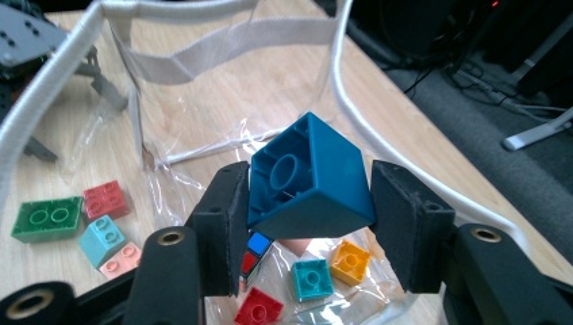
Prompt: Could you estimate how far the blue brick at (307,179) is from the camera? A rough figure will do. Write numbers in words.
Response: eighty-eight millimetres

Prompt: Depth check: which is nearer the camera, the point at (70,271) or the point at (442,217)?
Response: the point at (442,217)

Prompt: What distance is the point at (208,289) from the camera at? A rough figure will do. Write numbers in words.
Response: seventy-four millimetres

